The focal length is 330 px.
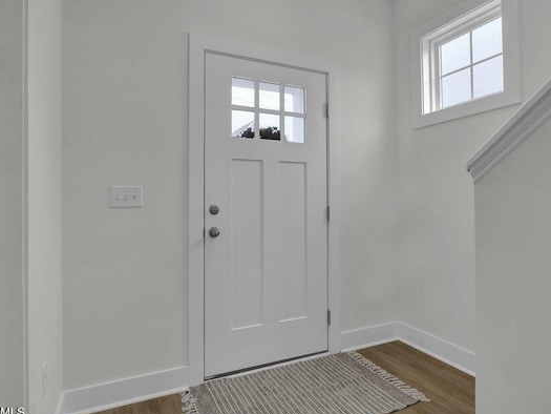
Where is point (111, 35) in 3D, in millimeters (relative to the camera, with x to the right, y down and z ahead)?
(-888, -930, 1789)

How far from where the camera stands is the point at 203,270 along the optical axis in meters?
2.00

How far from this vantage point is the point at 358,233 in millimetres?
2538

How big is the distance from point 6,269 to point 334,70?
223cm

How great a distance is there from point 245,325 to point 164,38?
1.80 m

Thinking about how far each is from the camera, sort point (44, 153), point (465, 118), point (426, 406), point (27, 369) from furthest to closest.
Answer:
1. point (465, 118)
2. point (426, 406)
3. point (44, 153)
4. point (27, 369)

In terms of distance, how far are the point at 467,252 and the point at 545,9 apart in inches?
54.2

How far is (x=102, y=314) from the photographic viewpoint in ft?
5.81

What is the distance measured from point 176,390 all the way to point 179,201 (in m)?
1.09

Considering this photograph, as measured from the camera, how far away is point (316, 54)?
93.8 inches

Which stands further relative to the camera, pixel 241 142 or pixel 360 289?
pixel 360 289

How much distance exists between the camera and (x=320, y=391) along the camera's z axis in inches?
75.0

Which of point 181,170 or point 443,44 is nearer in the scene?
point 181,170

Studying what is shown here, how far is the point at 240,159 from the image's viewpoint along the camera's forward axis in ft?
6.96

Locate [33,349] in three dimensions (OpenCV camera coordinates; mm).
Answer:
(-832, 488, 1123)

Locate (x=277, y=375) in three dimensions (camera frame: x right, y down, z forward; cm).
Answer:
(1, 105, 208)

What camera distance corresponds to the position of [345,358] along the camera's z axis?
7.58ft

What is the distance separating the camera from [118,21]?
5.92 ft

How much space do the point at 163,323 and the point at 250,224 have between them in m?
0.78

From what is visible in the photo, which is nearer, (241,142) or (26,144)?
(26,144)

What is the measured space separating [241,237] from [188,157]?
60 cm

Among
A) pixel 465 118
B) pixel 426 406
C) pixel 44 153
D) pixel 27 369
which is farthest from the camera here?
pixel 465 118

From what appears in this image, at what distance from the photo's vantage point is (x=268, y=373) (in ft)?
6.91
